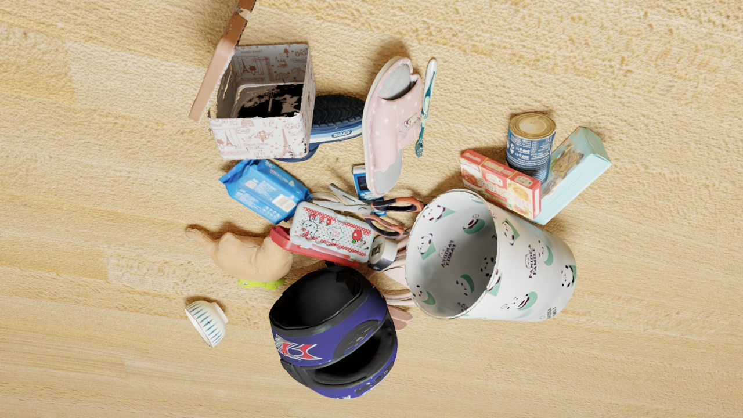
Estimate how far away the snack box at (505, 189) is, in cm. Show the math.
Opposite edges: (460, 164), (540, 203)
True size across the line of sight: about 15.4 cm
Apparent size = sqrt((540 - 460)^2 + (203 - 164)^2) = 89 px
Focal length: about 530 px
Distance = focal length * true size / apparent size = 530 * 15.4 / 89 = 91.7 cm
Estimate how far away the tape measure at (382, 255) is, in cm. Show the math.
Opposite edges: (387, 238), (378, 271)
True size across the line of sight: about 7.0 cm
Apparent size = sqrt((387 - 378)^2 + (271 - 238)^2) = 34 px
Distance = focal length * true size / apparent size = 530 * 7.0 / 34 = 109.1 cm
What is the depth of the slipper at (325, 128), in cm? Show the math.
Opposite edges: (242, 109), (364, 104)
True size across the line of sight: about 19.6 cm
Apparent size = sqrt((364 - 242)^2 + (109 - 104)^2) = 122 px
Distance = focal length * true size / apparent size = 530 * 19.6 / 122 = 85.1 cm
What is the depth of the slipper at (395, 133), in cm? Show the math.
Opposite edges: (396, 56), (386, 193)
True size across the line of sight: about 22.3 cm
Apparent size = sqrt((396 - 386)^2 + (193 - 56)^2) = 137 px
Distance = focal length * true size / apparent size = 530 * 22.3 / 137 = 86.3 cm
